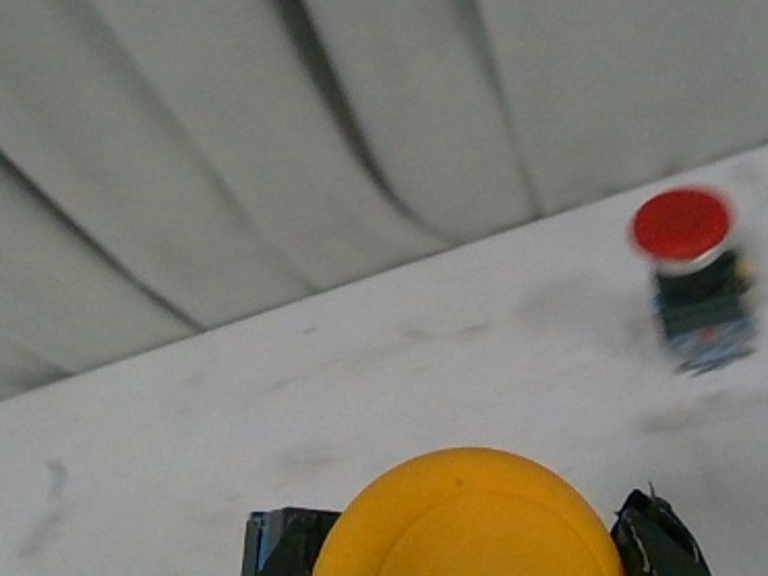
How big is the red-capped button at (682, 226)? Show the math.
Actual size ≈ 3.6 cm
Edges: (632, 226), (729, 226)
Apparent size = 729 − 632 = 97 px
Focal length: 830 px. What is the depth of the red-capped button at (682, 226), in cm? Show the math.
Depth = focal length × actual size / apparent size = 830 × 3.6 / 97 = 30.8 cm
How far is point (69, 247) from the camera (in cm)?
46.4
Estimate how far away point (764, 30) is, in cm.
36.4
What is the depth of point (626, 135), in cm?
41.1
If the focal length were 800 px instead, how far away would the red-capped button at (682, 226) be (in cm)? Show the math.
Depth = focal length × actual size / apparent size = 800 × 3.6 / 97 = 29.7 cm
